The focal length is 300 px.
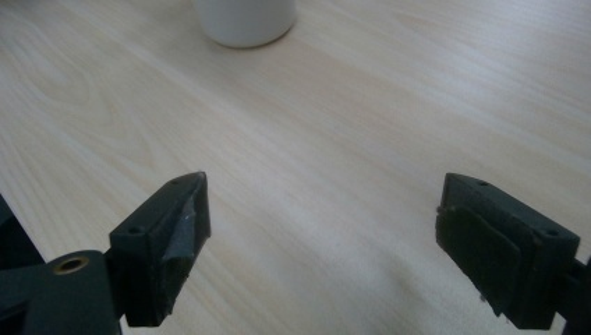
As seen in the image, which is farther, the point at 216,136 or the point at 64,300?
the point at 216,136

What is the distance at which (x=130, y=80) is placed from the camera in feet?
0.663

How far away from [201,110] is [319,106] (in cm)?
7.1

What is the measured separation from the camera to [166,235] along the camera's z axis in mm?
70

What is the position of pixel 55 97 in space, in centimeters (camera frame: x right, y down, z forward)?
(-15.9, -4.7, 20.0)

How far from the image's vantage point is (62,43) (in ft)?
0.765

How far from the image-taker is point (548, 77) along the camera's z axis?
172 millimetres

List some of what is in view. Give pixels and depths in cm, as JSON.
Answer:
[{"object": "cup", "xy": [244, 21], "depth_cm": 19.8}]

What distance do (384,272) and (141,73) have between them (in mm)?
195

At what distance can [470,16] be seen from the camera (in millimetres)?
209

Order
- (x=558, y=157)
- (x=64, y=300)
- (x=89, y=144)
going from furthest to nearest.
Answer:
(x=89, y=144) > (x=558, y=157) > (x=64, y=300)

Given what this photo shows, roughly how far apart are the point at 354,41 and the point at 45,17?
0.857ft

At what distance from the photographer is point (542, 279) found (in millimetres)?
64

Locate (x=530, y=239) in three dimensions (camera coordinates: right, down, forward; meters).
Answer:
(0.050, 0.015, 0.064)

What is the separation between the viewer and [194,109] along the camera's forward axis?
7.17 inches

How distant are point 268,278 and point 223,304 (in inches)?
0.80

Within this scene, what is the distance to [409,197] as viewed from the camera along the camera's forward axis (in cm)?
14.0

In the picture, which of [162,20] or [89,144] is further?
[162,20]
